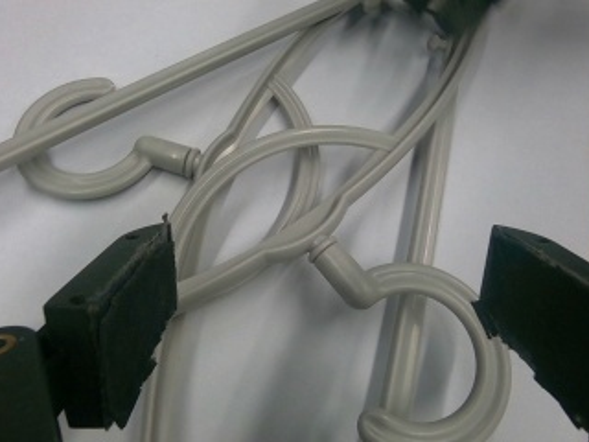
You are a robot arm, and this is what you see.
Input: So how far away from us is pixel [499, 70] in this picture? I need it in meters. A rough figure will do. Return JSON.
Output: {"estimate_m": 0.23}
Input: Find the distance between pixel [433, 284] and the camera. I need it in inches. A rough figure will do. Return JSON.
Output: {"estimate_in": 6}
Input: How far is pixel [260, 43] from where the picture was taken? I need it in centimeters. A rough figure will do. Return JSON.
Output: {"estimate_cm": 22}
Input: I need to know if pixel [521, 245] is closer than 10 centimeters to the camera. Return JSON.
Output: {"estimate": true}
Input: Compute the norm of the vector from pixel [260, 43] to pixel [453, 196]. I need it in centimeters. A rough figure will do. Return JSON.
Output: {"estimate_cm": 13}
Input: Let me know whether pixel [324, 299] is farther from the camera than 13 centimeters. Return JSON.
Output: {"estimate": true}
